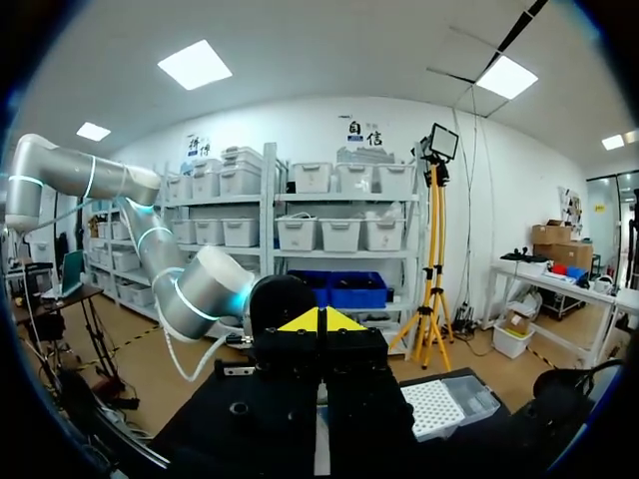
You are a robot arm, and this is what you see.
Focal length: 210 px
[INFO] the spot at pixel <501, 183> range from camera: 1.91 m
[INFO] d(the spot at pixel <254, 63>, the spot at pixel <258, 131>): 0.82 m
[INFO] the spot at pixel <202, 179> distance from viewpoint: 1.60 m
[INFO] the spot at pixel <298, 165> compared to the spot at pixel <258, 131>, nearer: the spot at pixel <298, 165>
